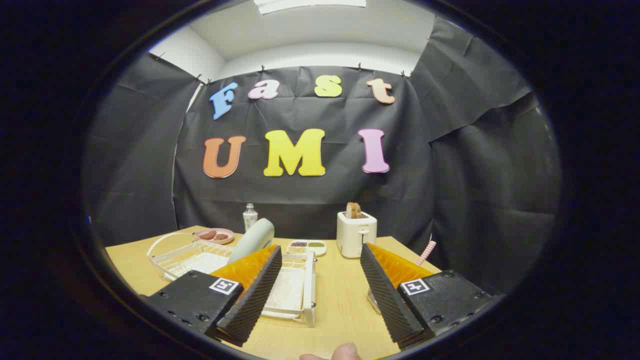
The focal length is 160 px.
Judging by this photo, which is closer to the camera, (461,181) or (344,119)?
(461,181)

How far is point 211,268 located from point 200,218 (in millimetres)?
617

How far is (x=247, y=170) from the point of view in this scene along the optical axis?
2.598 ft

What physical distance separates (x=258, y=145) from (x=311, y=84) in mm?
561

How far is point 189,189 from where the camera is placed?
0.751 metres

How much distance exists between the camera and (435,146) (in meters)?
0.752

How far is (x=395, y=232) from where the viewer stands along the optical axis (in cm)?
79.6

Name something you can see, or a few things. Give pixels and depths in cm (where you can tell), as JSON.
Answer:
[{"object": "pale green tumbler", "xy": [254, 239]}, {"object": "little divided white tray", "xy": [307, 246], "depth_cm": 62.6}, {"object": "small pink dish", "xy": [215, 235], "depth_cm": 62.8}, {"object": "small clear bottle", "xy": [249, 216]}]

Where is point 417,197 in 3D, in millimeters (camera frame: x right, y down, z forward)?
(523, 86, 797)

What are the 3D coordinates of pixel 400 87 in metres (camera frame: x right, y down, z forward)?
(0.537, -0.788, 0.834)

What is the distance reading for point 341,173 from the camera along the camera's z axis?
81.6cm

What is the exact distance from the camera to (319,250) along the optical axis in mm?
583

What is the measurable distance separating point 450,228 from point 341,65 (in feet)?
4.566

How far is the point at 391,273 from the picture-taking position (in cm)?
8.7

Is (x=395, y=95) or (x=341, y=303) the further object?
(x=395, y=95)

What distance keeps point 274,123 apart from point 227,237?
73.2 centimetres

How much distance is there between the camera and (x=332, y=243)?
71.3 cm

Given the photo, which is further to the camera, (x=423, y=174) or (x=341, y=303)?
(x=423, y=174)
